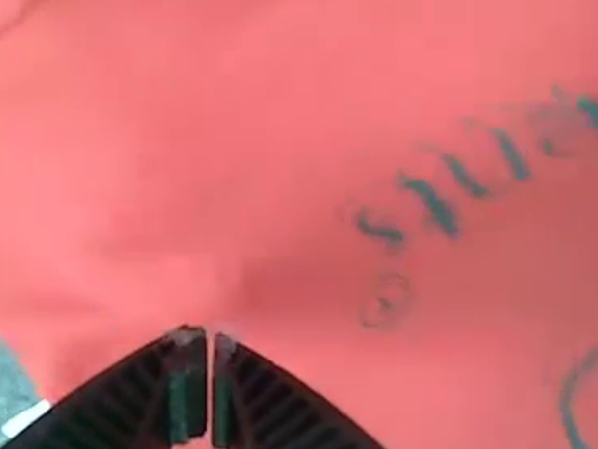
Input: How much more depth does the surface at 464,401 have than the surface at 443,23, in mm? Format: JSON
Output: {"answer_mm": 44}
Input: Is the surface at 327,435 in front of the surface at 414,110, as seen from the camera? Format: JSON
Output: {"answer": true}
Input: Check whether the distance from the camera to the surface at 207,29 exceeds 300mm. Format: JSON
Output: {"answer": false}
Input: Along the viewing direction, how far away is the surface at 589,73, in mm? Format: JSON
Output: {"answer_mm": 139}
